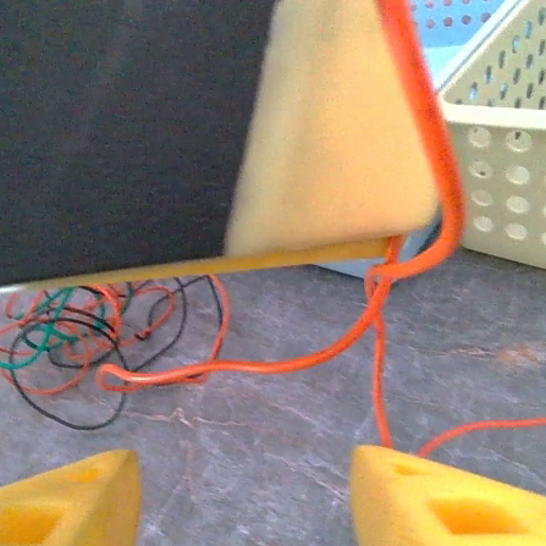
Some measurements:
1. If this photo were mirrored left to right, would the part of the blue basket at pixel 447,23 end up on the right half?
No.
2. Does dragging the blue basket at pixel 447,23 leftward take it away from the middle of the image?
No.
